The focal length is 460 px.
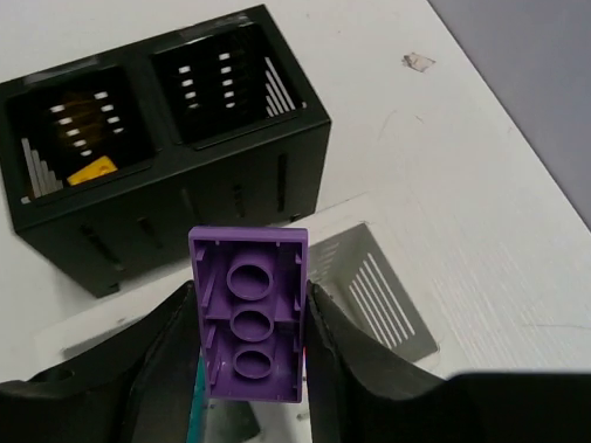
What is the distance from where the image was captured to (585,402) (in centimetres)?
3.4

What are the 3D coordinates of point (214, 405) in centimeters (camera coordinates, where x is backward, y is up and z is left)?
(-31.8, -13.1, 5.8)

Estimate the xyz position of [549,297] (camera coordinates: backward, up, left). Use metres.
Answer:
(-0.372, -0.061, -0.203)

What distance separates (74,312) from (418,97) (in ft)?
1.194

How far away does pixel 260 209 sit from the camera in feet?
1.096

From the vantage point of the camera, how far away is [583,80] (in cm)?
36.4

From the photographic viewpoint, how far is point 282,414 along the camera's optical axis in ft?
0.668

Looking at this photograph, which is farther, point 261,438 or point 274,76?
point 274,76

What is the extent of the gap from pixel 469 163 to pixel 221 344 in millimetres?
343

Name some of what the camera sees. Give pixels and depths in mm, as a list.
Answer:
- purple brick (249, 318): 137 mm

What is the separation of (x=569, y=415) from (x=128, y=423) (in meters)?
0.060

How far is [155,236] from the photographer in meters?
0.301

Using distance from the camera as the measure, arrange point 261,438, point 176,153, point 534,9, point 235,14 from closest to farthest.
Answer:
point 261,438, point 176,153, point 235,14, point 534,9

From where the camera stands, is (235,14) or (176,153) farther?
(235,14)

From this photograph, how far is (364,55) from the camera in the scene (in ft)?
1.550

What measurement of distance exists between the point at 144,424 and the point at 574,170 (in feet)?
1.386

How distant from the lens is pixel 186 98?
34.1cm

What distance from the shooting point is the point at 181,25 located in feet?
1.579
